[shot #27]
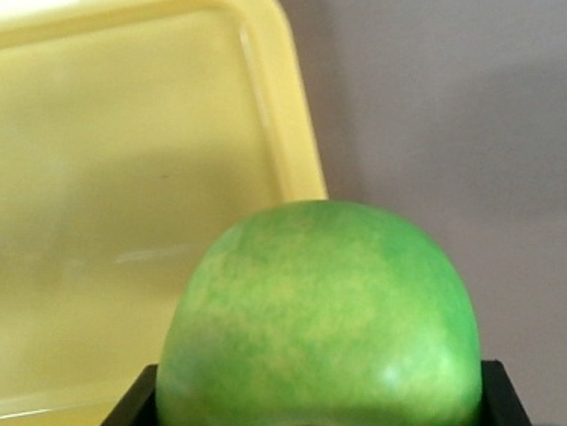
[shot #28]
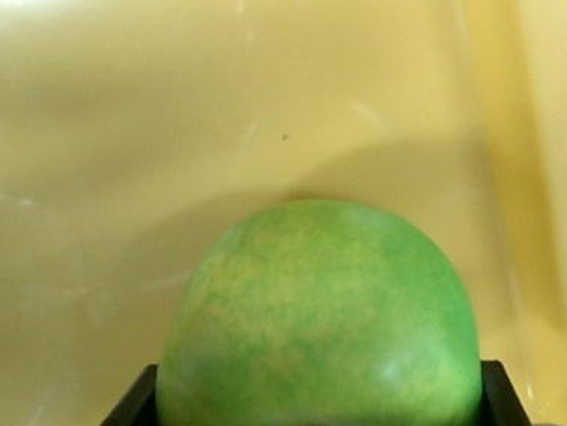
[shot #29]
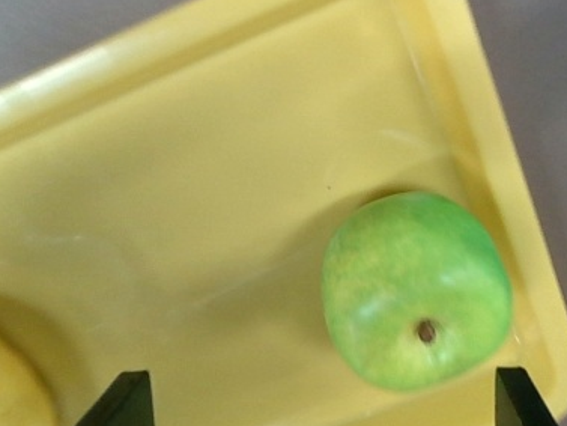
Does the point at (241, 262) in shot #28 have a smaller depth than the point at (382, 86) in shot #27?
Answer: yes
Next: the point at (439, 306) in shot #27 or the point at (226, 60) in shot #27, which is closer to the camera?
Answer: the point at (439, 306) in shot #27
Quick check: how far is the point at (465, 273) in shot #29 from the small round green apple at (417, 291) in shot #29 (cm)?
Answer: 2.0 cm
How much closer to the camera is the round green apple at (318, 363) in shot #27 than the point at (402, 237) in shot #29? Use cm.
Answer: 10.9 cm
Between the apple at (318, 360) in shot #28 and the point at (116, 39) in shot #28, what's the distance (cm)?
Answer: 10.4 cm
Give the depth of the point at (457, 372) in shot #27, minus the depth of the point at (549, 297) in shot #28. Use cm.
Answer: -4.4 cm
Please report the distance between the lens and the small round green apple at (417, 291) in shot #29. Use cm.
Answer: 22.0 cm
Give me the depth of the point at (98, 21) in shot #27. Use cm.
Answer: 26.2 cm
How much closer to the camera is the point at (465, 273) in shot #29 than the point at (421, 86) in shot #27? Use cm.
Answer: 5.1 cm
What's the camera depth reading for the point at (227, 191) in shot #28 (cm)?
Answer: 18.4 cm
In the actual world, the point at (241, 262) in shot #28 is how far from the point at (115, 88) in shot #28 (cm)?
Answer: 7.3 cm
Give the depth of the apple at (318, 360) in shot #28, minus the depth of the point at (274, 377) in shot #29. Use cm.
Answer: -20.8 cm
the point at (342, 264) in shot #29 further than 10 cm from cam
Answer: yes
